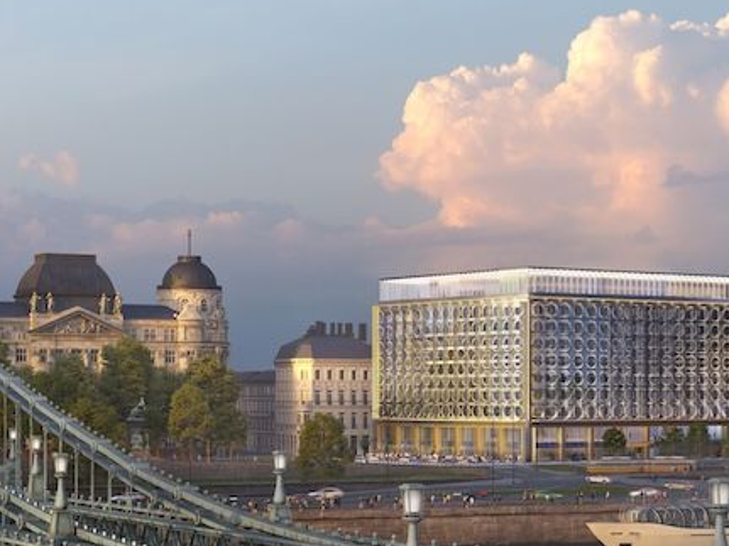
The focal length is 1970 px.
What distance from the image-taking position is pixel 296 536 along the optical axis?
150 feet

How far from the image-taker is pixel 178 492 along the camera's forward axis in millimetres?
52247

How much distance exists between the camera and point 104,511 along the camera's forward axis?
57.7 metres

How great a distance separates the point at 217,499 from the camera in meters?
52.1

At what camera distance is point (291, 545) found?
151 feet

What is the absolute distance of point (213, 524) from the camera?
51.3m
